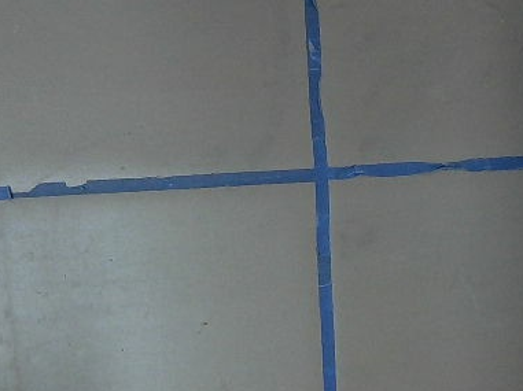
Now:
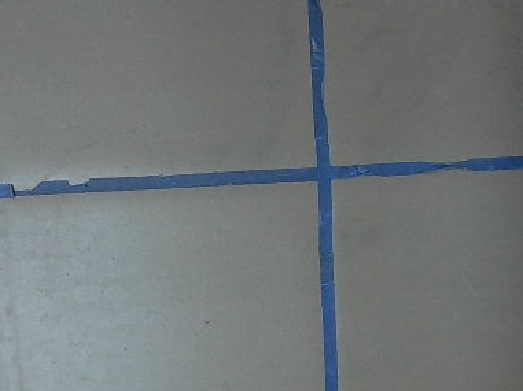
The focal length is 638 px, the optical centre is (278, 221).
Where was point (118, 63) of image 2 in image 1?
[115, 65]
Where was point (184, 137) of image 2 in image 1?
[181, 139]
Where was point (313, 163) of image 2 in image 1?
[311, 164]
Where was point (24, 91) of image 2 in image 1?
[21, 93]
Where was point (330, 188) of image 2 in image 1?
[327, 189]
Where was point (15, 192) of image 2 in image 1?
[13, 194]
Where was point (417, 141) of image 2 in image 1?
[415, 142]
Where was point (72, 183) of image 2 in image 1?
[69, 185]
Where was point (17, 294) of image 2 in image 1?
[15, 296]
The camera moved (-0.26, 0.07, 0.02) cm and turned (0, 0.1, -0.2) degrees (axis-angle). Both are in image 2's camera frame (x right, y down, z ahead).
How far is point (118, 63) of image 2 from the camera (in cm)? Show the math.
Same point in image 1: (115, 65)
Lens distortion: small
With the camera's turn undone = (115, 65) rotated by (0, -0.1, 0.2) degrees = (114, 64)
Shift in x = 114 − 118 = -4 px, too small to triangulate
Depth ≈ 46.1 cm
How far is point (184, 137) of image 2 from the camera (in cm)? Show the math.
Same point in image 1: (181, 139)
Lens distortion: small
With the camera's turn undone = (181, 139) rotated by (0, -0.1, 0.2) degrees = (180, 139)
Shift in x = 180 − 184 = -4 px, too small to triangulate
Depth ≈ 47.0 cm
